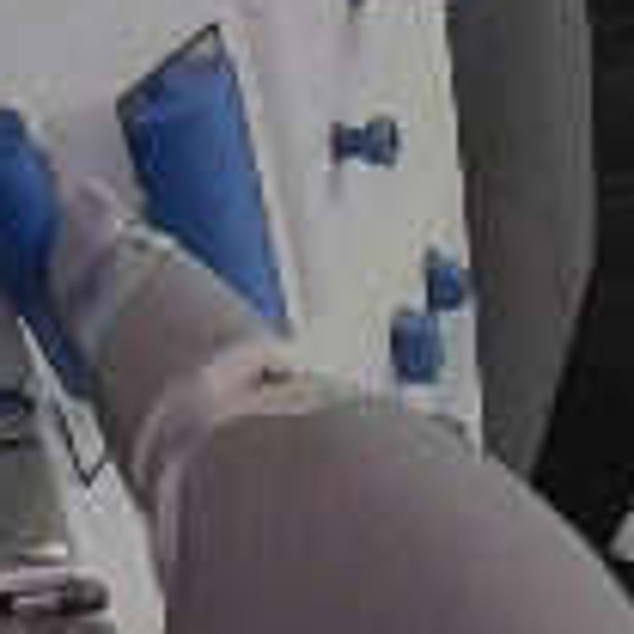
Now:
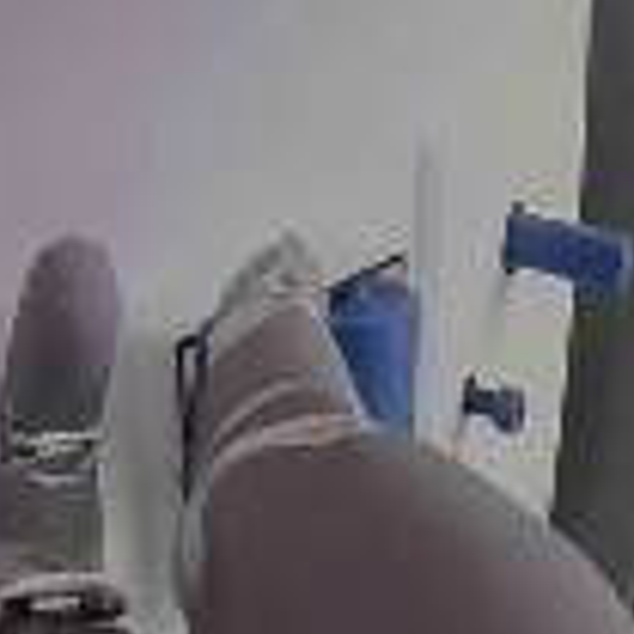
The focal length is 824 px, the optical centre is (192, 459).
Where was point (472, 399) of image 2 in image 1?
[341, 143]
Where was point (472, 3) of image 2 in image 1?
out of view
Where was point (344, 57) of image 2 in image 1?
out of view
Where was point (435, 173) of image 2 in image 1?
out of view
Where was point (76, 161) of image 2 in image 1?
out of view
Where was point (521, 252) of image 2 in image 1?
out of view
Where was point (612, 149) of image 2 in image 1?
out of view
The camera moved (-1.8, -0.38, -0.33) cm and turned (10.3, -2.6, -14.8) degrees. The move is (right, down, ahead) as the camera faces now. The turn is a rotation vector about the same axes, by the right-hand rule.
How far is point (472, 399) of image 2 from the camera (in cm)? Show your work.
Same point in image 1: (341, 143)
Lens distortion: too large to triangulate
Estimated depth ≈ 27.0 cm
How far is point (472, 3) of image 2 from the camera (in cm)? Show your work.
Same point in image 1: out of view, so can't triangulate
Estimated depth ≈ 24.0 cm
